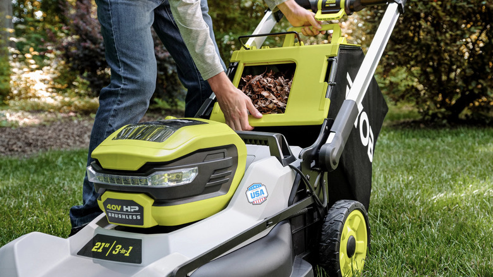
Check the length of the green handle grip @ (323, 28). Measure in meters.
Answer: 0.15 m
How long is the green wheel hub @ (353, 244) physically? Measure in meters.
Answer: 0.16 m
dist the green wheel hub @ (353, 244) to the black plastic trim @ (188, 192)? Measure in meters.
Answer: 0.49 m
